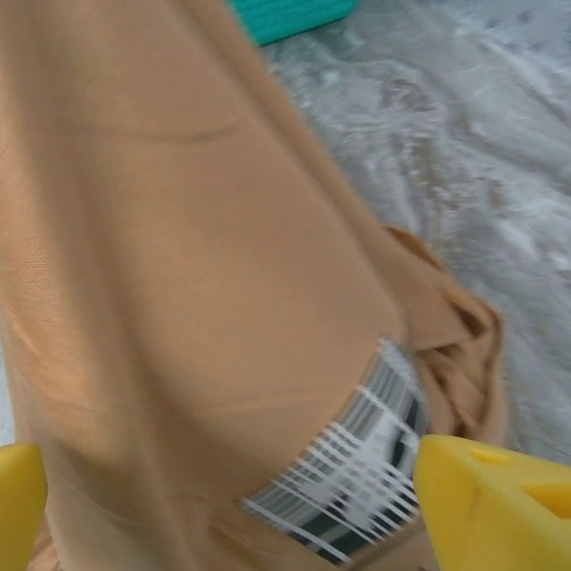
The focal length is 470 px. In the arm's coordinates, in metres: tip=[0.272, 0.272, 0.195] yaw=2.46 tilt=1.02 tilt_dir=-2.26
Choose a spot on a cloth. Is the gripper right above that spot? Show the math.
Cloth: at (274, 391)
Going straight down, the gripper lands at: (227, 497)
Gap right in the image ~ 0.011 m
Gap up in the image ~ 0.019 m
Image right, in the arm's axes = (cos(yaw), sin(yaw)) = (cos(2.46), sin(2.46)) = (-0.777, 0.630)
Image up, in the arm's axes = (-sin(yaw), cos(yaw)) = (-0.630, -0.777)
Move = gap right * image right + gap up * image up = 0.011 * (-0.777, 0.630) + 0.019 * (-0.630, -0.777) = (-0.021, -0.008) m
Goal = tip + move = (0.272, 0.272) + (-0.021, -0.008) = (0.251, 0.264) m
Length of the move = sqrt((-0.021)**2 + (-0.008)**2) = 0.022 m
Lined up (within 0.02 m)? 0.022 >= 0.02, so no
